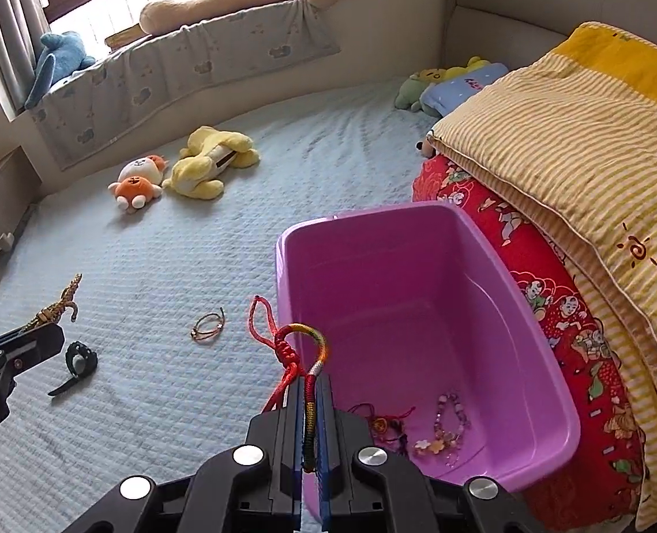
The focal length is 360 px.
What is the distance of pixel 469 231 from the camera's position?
419 mm

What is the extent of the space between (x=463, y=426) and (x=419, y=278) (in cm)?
23.1

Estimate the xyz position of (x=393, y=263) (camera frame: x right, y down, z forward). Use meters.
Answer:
(0.094, -0.005, 0.510)

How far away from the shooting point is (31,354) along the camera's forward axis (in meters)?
0.127

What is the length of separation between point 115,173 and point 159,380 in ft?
2.954

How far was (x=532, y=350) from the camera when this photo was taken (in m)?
0.309

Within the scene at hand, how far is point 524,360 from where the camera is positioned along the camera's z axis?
32.6cm

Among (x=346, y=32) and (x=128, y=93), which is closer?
(x=128, y=93)

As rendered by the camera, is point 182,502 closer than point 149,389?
Yes

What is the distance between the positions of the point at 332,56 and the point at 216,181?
747 millimetres

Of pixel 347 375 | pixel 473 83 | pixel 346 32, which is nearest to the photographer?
pixel 347 375

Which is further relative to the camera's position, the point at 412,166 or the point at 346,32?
the point at 346,32

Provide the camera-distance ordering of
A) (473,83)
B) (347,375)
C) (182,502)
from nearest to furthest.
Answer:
(182,502), (347,375), (473,83)

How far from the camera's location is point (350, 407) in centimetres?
46.2

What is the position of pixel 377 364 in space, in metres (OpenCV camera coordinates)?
(0.073, 0.143, 0.504)

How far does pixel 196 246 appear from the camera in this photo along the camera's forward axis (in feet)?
2.396

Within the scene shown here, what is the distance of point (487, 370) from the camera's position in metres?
0.410

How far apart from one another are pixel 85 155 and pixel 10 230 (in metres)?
0.422

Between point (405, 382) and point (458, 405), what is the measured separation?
0.085 m

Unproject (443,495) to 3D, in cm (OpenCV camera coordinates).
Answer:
(2.9, 5.3, 6.8)

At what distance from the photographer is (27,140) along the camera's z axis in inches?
36.72

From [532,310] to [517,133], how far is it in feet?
0.723

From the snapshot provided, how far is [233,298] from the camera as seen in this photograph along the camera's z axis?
619 mm
